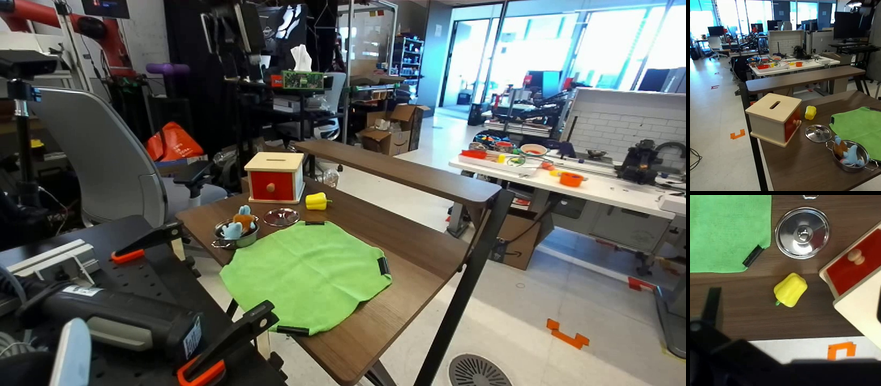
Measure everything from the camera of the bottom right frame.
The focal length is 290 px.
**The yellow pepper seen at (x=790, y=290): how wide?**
5.0 cm

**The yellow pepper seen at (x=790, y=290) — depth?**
52.3 cm

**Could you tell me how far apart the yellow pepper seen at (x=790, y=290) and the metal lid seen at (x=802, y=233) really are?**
10.5 cm

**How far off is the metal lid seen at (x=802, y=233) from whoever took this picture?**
50.8 cm

